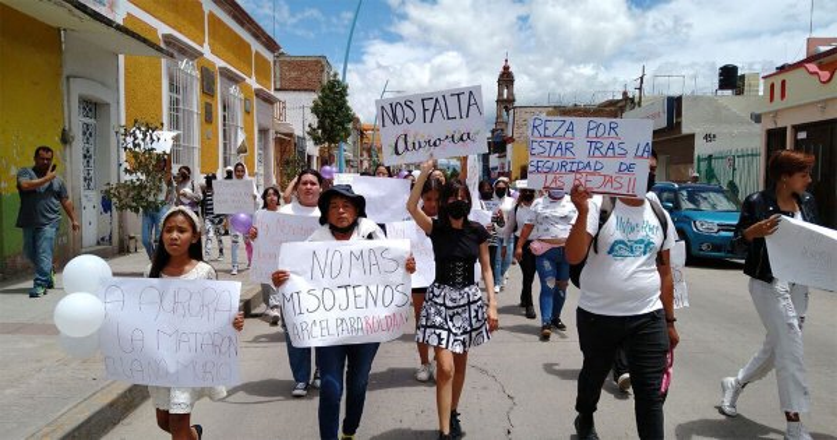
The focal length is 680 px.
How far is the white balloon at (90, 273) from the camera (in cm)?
336.7
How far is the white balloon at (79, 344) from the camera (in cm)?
332.8
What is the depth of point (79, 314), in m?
3.225
